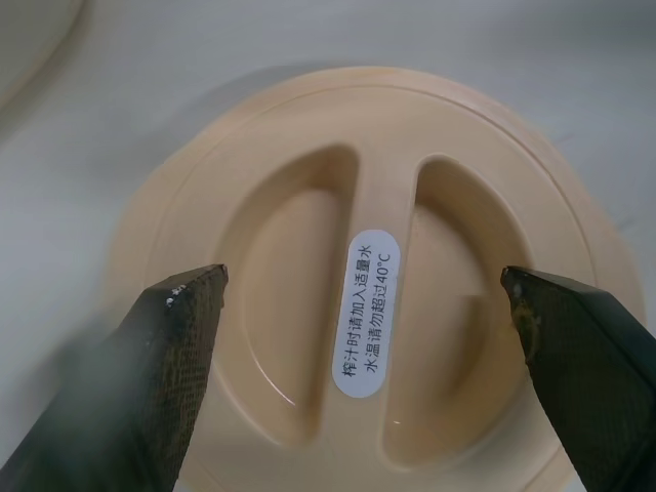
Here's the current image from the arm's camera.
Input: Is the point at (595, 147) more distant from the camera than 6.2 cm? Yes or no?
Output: Yes
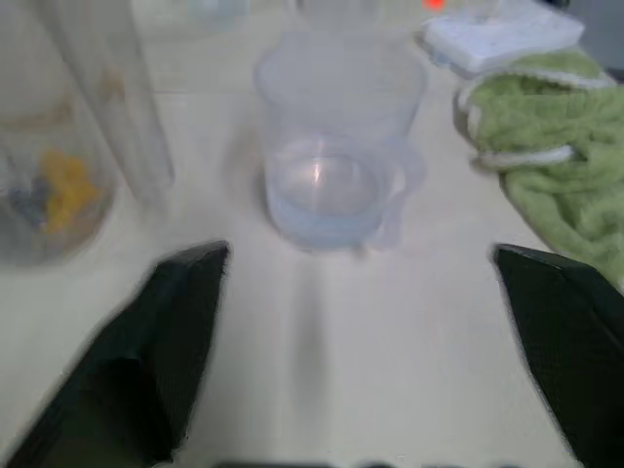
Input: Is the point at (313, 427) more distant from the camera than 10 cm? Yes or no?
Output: Yes
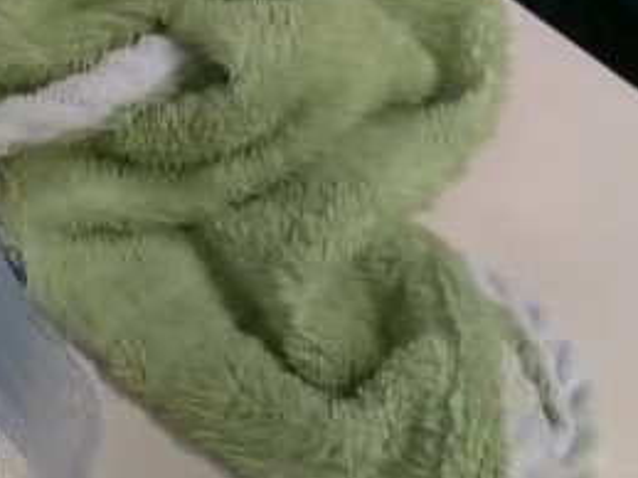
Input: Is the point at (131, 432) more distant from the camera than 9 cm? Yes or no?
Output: Yes
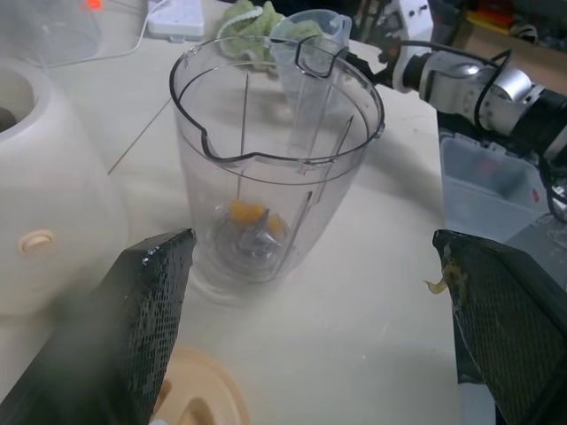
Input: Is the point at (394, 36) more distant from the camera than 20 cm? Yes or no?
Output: Yes
